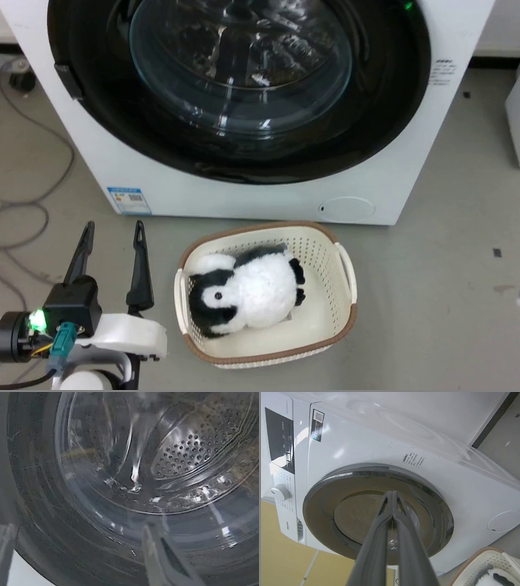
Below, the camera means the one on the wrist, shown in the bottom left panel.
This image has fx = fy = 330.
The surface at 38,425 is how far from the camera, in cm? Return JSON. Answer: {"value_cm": 37.0}
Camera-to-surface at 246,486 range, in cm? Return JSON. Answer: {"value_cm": 45.7}
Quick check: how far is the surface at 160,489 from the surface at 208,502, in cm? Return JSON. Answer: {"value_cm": 6.9}
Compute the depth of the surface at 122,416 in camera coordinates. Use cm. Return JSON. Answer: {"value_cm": 40.8}
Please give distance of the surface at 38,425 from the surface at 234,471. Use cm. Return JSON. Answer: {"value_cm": 25.9}
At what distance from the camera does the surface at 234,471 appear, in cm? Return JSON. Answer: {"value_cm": 45.2}
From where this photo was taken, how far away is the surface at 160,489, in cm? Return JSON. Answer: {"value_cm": 45.8}
